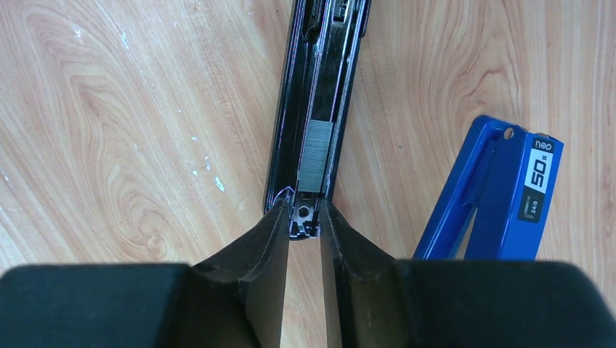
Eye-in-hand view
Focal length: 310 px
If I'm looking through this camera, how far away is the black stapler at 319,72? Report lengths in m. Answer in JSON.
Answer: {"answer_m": 0.141}
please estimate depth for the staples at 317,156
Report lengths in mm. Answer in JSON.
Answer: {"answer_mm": 153}
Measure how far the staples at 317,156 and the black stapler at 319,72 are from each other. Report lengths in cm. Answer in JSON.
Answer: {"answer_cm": 3.9}
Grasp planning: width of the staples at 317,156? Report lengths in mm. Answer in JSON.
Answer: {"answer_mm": 12}
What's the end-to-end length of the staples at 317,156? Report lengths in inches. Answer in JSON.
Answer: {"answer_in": 1.4}
